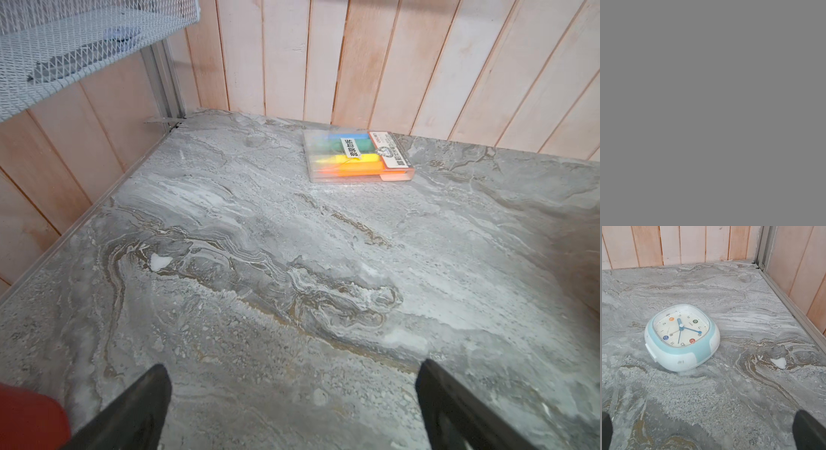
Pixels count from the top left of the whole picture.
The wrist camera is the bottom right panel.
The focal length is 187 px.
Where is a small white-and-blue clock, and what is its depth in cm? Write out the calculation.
Location: (681, 336)
Endpoints: (655, 361), (706, 315)
Size in the image = √((706 - 655)² + (361 - 315)²) = 69 px
Real size ≈ 9.6 cm
Distance from the camera = focal length × real size / size in the image = 187 × 9.6 / 69 = 26.0 cm
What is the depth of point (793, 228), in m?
0.414
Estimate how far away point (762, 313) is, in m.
0.347
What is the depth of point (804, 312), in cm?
40.2
